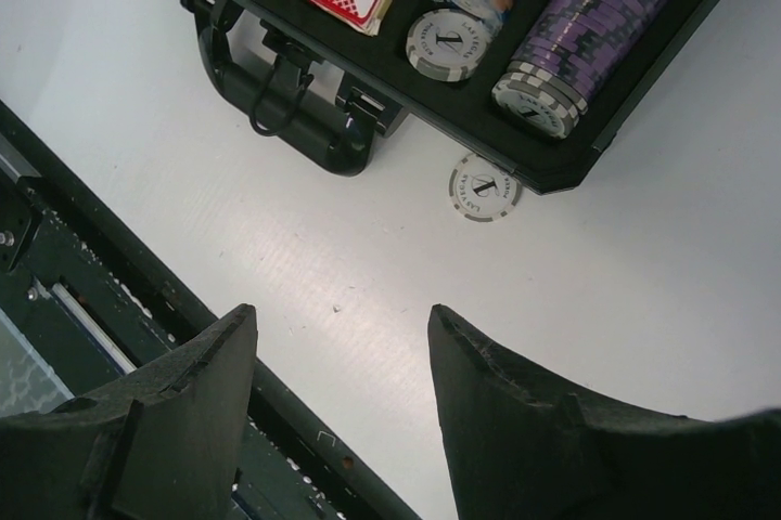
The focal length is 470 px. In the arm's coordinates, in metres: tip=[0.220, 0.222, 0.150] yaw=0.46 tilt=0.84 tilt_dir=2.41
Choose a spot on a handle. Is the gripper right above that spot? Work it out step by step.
Handle: pixel (338, 148)
Spot straight below the gripper: (437, 260)
Error right in the image ≈ -0.053 m
Error up in the image ≈ 0.066 m
Image right, in the arm's axes = (cos(yaw), sin(yaw)) = (cos(0.46), sin(0.46)) = (0.896, 0.444)
Image up, in the arm's axes = (-sin(yaw), cos(yaw)) = (-0.444, 0.896)
Move = error right × image right + error up × image up = -0.053 × (0.896, 0.444) + 0.066 × (-0.444, 0.896) = (-0.077, 0.036) m
Goal = tip + move = (0.220, 0.222) + (-0.077, 0.036) = (0.143, 0.258) m
Length of the move = √((-0.077)² + 0.036²) = 0.085 m
Lined up (within 0.02 m)? 0.085 ≥ 0.02, so no
